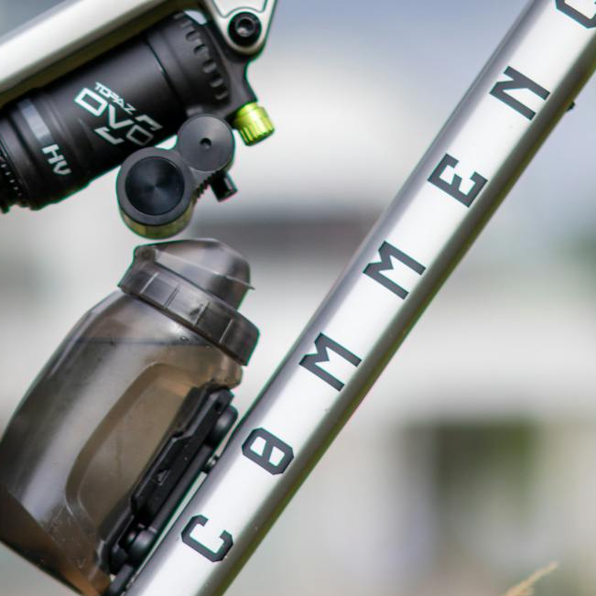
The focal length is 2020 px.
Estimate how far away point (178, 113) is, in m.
0.869
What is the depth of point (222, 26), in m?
0.864
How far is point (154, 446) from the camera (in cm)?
88.2
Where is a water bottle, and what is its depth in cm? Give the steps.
Position in the image: (123, 418)
Endpoints: (42, 566), (221, 246)
Size in pixels = sqrt((221 - 42)^2 + (566 - 246)^2) = 367 px
Actual size ≈ 16.0 cm
Depth = focal length * actual size / size in pixels = 2020 * 16.0 / 367 = 88.1 cm
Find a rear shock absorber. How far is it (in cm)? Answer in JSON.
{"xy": [96, 125], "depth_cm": 86.0}
